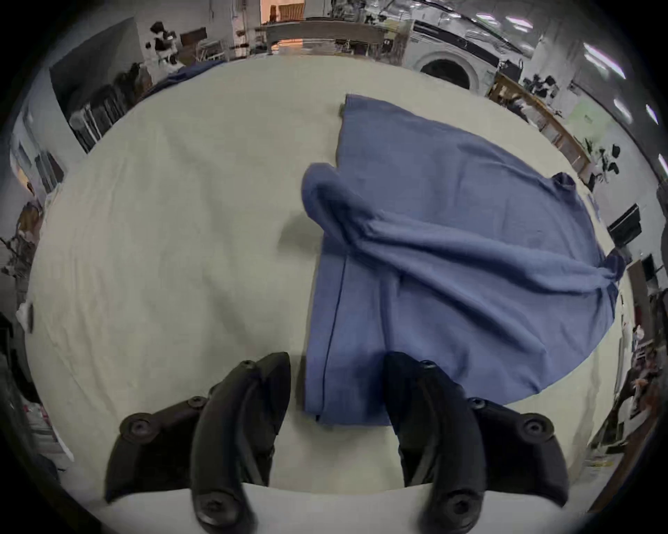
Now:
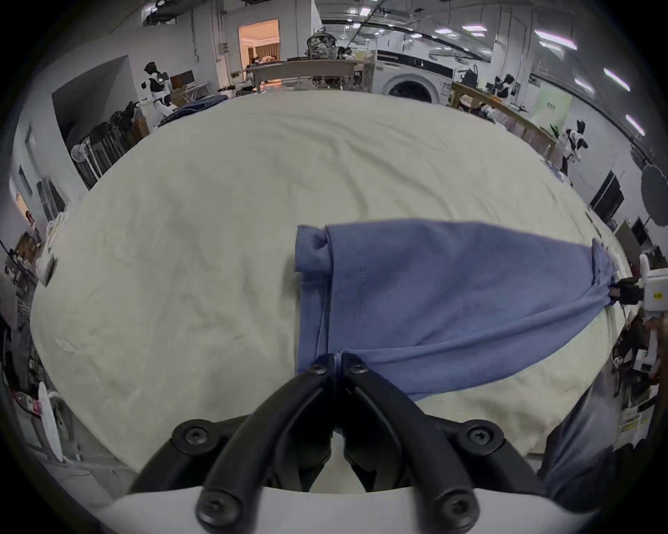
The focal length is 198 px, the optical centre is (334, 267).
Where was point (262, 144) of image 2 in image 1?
[196, 183]
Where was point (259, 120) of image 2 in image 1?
[222, 110]
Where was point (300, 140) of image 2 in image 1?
[258, 175]
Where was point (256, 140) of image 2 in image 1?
[194, 167]
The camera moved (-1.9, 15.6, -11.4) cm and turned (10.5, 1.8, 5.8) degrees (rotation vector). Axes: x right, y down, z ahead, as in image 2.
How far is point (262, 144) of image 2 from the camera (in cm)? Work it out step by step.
Match in image 1: (196, 183)
Lens distortion: too large to triangulate
Depth by eye ~ 25.6 cm
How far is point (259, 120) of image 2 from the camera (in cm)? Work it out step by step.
Match in image 1: (222, 110)
Lens distortion: too large to triangulate
Depth by eye ~ 33.0 cm
